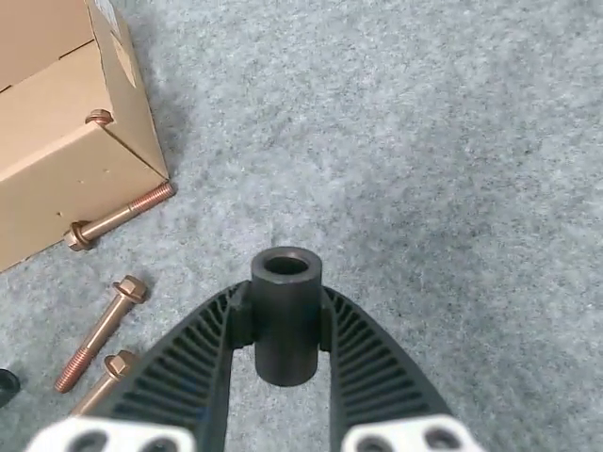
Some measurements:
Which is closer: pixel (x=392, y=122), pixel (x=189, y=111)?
pixel (x=392, y=122)

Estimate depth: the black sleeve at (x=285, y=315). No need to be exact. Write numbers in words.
five inches

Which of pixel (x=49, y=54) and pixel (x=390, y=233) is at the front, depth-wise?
pixel (x=390, y=233)

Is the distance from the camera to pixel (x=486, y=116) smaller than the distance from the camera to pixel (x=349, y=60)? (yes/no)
yes

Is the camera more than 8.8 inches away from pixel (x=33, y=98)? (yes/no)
yes

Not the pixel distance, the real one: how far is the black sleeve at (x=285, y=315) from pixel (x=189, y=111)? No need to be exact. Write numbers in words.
nine inches

